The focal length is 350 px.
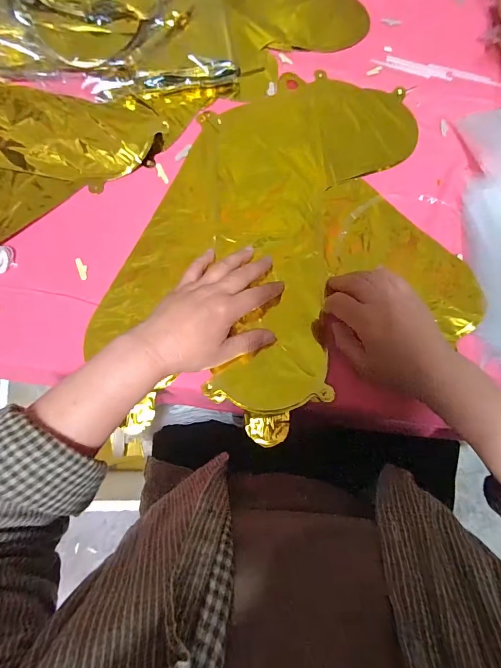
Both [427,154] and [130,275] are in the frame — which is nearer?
[130,275]

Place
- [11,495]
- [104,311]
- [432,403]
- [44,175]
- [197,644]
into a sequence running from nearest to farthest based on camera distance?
[197,644], [11,495], [432,403], [104,311], [44,175]

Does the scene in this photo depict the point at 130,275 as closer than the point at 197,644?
No

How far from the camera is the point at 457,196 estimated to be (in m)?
0.41

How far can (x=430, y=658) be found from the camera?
0.591 feet

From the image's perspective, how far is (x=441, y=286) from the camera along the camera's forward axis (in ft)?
1.22

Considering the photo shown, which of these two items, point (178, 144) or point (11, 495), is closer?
point (11, 495)

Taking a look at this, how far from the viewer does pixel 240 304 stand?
0.33 metres

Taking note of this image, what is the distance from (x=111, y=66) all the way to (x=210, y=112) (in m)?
0.13

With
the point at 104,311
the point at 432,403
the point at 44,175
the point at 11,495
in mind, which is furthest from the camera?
the point at 44,175

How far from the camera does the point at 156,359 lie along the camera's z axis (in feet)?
0.97

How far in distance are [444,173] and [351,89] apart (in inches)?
6.30

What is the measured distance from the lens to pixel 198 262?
36.6 cm

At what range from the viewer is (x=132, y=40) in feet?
1.41

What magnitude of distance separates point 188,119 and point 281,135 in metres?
0.12

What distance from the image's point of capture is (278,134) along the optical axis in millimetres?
430

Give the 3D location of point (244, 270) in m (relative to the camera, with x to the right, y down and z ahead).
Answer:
(-0.006, -0.065, 0.361)

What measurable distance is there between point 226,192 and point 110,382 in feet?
0.84

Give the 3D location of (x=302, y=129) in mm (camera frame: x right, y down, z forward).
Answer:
(63, -249, 432)

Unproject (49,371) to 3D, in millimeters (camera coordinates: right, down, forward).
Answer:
(-213, 40, 375)

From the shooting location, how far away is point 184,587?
0.20 meters

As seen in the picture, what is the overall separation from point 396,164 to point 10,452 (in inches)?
19.09

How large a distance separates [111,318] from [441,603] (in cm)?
33.8
